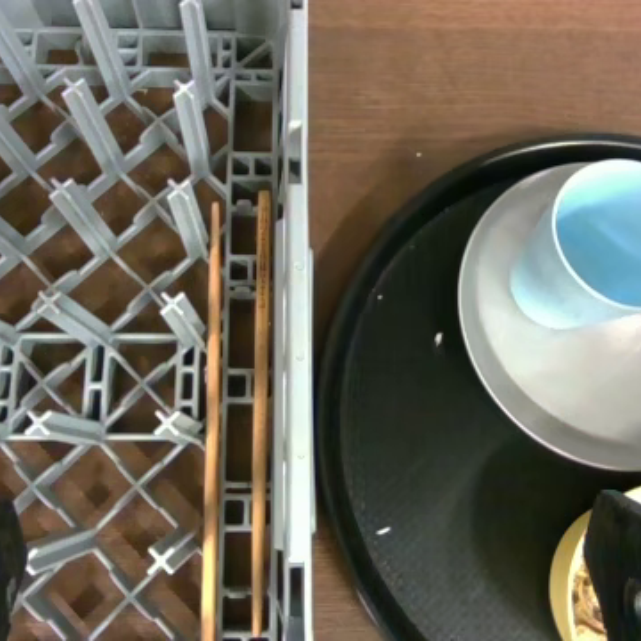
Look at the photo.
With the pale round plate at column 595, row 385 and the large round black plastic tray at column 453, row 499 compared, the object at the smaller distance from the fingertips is the large round black plastic tray.
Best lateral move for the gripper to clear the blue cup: left.
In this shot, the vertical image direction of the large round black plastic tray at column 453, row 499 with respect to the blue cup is down.
